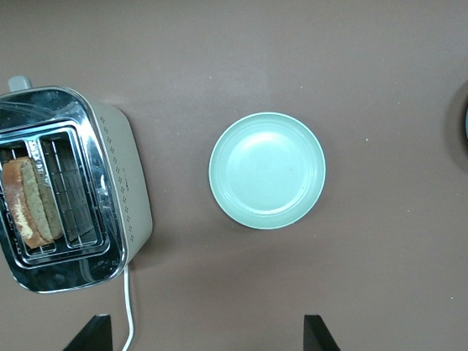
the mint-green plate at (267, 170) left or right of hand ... Right
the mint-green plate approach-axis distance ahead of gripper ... 41.3 centimetres
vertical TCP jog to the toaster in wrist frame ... Up by 5.0 centimetres
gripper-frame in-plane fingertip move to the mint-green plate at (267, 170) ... Right by 7.6 centimetres, then up by 7.6 centimetres
